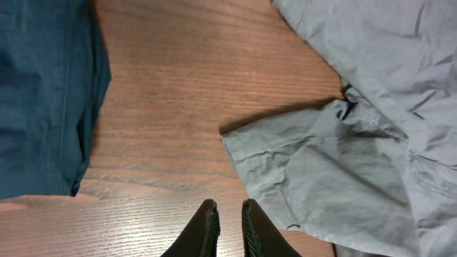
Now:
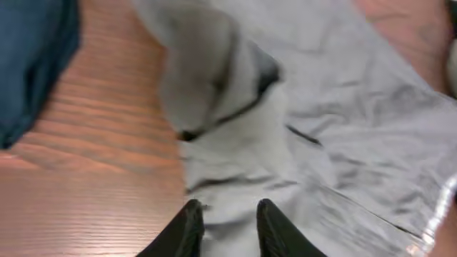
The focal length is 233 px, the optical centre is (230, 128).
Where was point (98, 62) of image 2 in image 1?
[130, 92]
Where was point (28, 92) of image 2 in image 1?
[82, 141]
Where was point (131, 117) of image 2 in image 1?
[169, 141]
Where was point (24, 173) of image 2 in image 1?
[86, 205]
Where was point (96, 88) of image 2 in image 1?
[133, 118]
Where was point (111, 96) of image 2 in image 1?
[147, 124]
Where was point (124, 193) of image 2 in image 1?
[172, 210]
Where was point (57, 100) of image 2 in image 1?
[100, 135]
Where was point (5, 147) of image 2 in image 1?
[73, 193]
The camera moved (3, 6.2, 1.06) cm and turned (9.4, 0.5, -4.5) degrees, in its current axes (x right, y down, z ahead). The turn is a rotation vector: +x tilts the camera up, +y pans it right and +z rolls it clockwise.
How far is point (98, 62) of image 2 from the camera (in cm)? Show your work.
Match in image 1: (130, 92)
Lens distortion: small
Corrected for the turn = (130, 92) rotated by (-9.4, -0.5, 4.5) degrees = (131, 123)
Disparity in y = 123 − 62 = 61 px
Pixels from centre = 123 − 128 = -5 px
Depth = (focal length × move down − pixels from centre × move ahead) ÷ disparity = (233 × 6.2 − (-5) × 1.06) ÷ 61 = (1444.6 − (-5.3)) ÷ 61 = 1449.9 ÷ 61 = 23.8 cm
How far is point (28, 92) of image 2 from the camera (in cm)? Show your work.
Match in image 1: (82, 141)
Lens distortion: small
Corrected for the turn = (82, 141) rotated by (-9.4, -0.5, 4.5) degrees = (74, 168)
Disparity in y = 168 − 92 = 76 px
Pixels from centre = 168 − 128 = 40 px
Depth = (focal length × move down − pixels from centre × move ahead) ÷ disparity = (233 × 6.2 − 40 × 1.06) ÷ 76 = (1444.6 − 42.4) ÷ 76 = 1402.2 ÷ 76 = 18.4 cm
